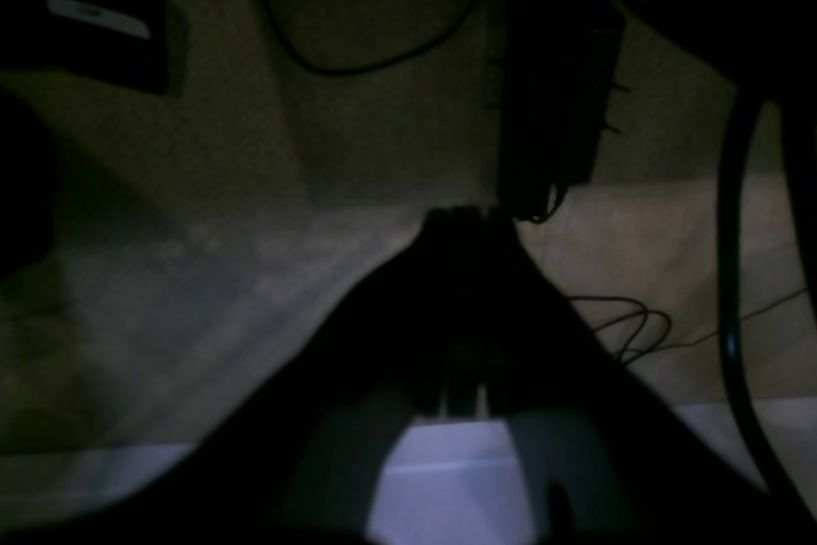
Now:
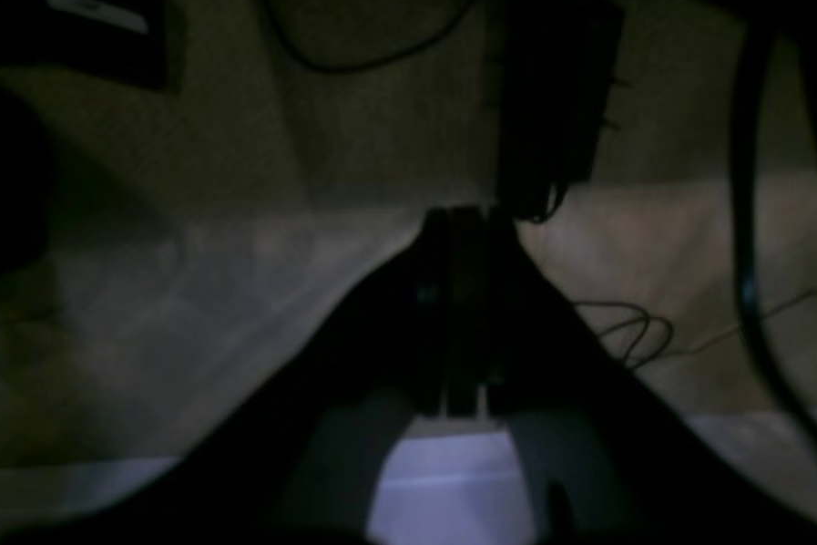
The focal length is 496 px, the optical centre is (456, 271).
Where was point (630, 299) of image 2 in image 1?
[629, 294]
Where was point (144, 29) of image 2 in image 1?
[146, 34]
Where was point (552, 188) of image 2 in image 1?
[552, 188]
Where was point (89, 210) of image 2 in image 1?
[94, 209]
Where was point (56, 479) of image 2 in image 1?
[66, 466]
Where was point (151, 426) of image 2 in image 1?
[159, 415]
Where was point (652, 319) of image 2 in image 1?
[651, 313]
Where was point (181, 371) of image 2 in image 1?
[187, 363]
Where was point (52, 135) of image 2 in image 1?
[55, 136]
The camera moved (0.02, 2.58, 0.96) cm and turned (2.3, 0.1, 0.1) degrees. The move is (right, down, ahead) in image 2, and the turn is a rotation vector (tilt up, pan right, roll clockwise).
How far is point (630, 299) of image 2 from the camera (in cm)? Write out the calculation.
In image 1: (629, 294)
Lens distortion: small
With the camera's turn undone = (629, 294) rotated by (-2.3, -0.1, -0.1) degrees = (629, 314)
Parallax in y = 314 − 299 = 15 px
Pixels from centre = 314 − 271 = 43 px
Depth = (focal length × move down − pixels from centre × move ahead) ÷ parallax = (496 × 2.58 − 43 × 0.96) ÷ 15 = (1279.68 − 41.28) ÷ 15 = 1238.4 ÷ 15 = 82.6 cm
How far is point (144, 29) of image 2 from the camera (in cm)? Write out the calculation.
In image 1: (146, 34)
Lens distortion: small
With the camera's turn undone = (146, 34) rotated by (-2.3, -0.1, -0.1) degrees = (150, 58)
Parallax in y = 58 − 29 = 29 px
Pixels from centre = 58 − 271 = -213 px
Depth = (focal length × move down − pixels from centre × move ahead) ÷ parallax = (496 × 2.58 − (-213) × 0.96) ÷ 29 = (1279.68 − (-204.48)) ÷ 29 = 1484.16 ÷ 29 = 51.2 cm
